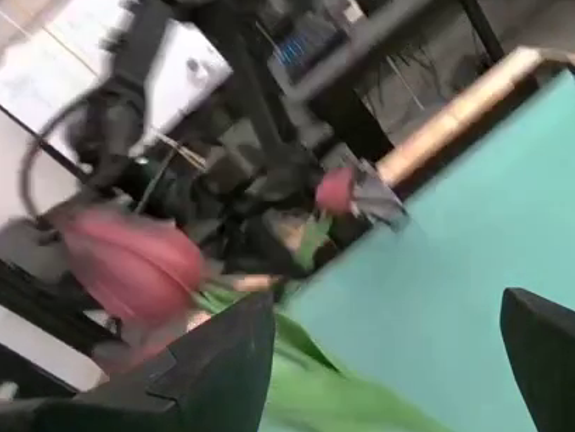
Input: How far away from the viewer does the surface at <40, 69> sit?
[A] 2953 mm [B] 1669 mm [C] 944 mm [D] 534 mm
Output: A
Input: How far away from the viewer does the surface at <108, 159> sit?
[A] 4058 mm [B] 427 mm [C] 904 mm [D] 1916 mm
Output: B
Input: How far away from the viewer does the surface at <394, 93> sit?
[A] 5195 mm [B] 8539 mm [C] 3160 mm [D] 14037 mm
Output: C
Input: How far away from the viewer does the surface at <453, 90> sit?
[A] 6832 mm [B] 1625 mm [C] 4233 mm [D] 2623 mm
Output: D
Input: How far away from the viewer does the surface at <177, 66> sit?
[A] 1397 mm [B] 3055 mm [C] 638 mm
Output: B
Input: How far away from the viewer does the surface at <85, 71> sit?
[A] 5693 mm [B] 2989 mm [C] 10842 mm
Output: B
